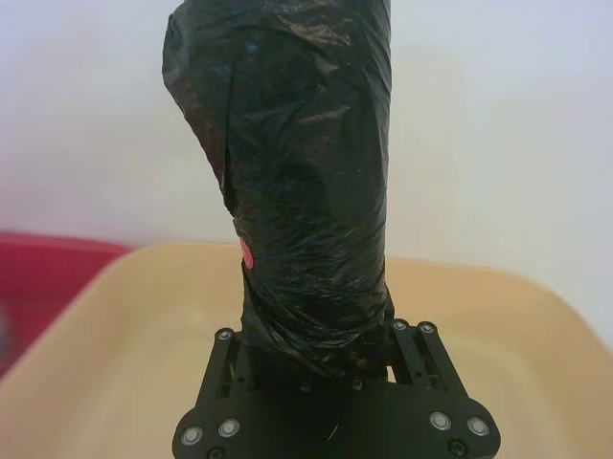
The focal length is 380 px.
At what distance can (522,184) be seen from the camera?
0.272m

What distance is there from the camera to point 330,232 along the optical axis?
0.311 ft

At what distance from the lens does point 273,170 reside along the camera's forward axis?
84 mm

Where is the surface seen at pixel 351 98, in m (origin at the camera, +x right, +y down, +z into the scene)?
(0.010, -0.028, 0.080)

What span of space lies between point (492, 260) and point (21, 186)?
39.3 cm

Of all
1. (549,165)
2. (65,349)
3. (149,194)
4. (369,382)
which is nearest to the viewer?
(369,382)

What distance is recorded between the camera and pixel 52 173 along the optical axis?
0.984 ft

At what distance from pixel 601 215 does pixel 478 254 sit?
3.58 inches

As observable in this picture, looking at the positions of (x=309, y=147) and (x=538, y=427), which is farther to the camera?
(x=538, y=427)

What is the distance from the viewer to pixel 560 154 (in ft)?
0.844

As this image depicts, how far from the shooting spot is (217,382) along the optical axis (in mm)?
130

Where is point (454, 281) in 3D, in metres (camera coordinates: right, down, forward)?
(0.121, 0.042, 0.302)

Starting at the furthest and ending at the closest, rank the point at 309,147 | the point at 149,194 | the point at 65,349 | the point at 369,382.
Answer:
the point at 149,194 > the point at 65,349 > the point at 369,382 > the point at 309,147

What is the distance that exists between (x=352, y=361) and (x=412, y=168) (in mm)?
183

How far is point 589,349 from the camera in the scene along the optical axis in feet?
0.899

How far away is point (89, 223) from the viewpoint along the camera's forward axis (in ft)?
1.057

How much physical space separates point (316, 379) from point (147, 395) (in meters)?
0.210

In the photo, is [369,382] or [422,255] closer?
[369,382]

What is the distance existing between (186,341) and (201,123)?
270 millimetres

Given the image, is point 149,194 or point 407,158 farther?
point 149,194

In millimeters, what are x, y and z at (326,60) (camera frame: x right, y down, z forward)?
(5, -34, 76)

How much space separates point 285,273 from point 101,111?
0.239 meters

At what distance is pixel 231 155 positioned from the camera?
83 mm
